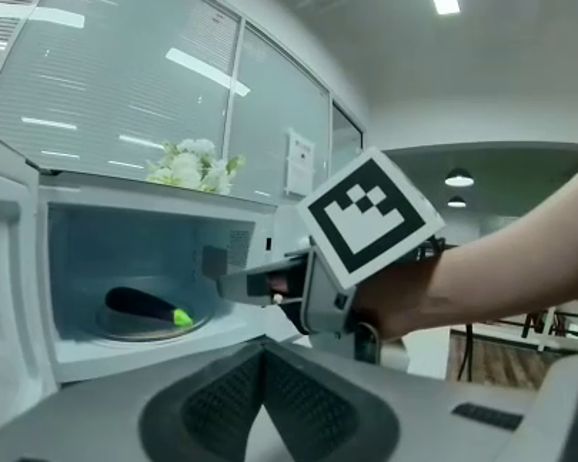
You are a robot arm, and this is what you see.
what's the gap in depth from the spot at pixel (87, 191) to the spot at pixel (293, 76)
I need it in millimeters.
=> 1317
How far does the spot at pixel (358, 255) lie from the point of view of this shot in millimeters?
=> 121
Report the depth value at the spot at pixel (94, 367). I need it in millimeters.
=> 161
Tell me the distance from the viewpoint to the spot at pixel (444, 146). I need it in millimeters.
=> 2168
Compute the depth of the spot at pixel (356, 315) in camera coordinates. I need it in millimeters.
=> 145
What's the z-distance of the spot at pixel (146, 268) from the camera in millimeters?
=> 438
